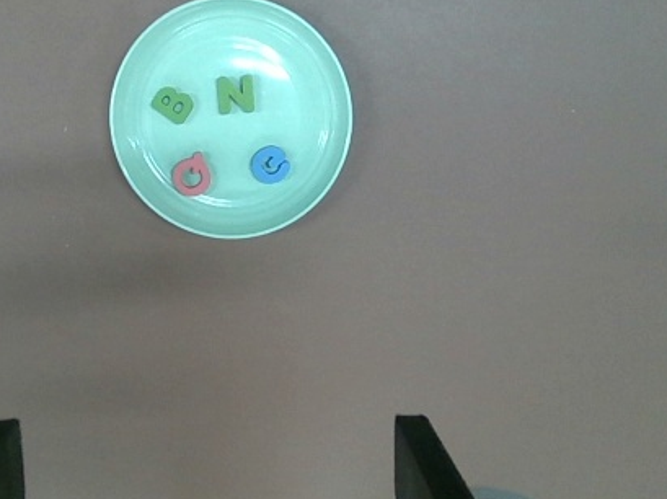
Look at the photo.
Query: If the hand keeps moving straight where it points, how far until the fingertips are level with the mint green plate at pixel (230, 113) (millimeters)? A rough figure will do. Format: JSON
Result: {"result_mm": 384}
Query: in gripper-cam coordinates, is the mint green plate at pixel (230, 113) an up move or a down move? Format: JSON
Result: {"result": "up"}
